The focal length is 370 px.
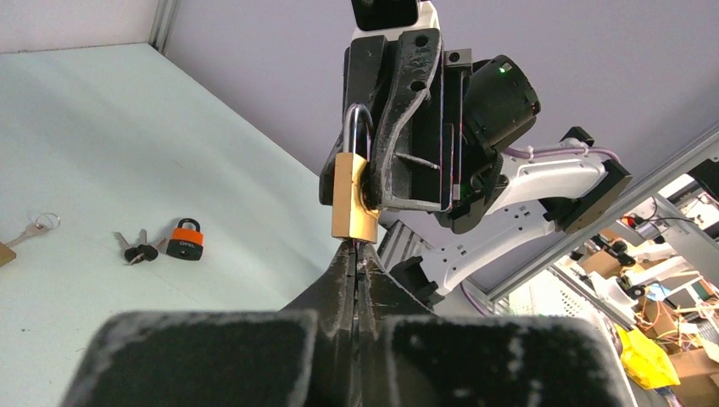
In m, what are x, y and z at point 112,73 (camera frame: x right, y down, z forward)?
(-0.484, -0.253, 0.699)

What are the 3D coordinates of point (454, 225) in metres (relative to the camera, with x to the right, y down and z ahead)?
(0.086, 0.020, 0.339)

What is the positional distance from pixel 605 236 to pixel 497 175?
112.6 cm

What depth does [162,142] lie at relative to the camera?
25.55 inches

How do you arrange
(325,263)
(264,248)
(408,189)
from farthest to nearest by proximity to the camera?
(325,263), (264,248), (408,189)

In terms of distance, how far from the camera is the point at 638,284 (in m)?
1.228

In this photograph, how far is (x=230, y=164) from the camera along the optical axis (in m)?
0.710

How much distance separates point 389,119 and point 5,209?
0.516 m

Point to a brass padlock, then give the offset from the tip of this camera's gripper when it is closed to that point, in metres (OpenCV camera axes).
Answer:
[352, 202], offset (-0.002, -0.020, -0.016)

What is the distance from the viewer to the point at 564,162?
1.328 feet

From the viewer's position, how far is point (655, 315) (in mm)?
3463

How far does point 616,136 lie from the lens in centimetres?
68.0

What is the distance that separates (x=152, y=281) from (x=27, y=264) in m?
0.127

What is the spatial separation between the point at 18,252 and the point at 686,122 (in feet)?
3.312

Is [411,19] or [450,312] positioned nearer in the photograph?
[411,19]

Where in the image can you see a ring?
(58, 221)

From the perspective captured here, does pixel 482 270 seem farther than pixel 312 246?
Yes

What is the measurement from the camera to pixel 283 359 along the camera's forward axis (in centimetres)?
3.2

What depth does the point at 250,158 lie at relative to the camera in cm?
75.6
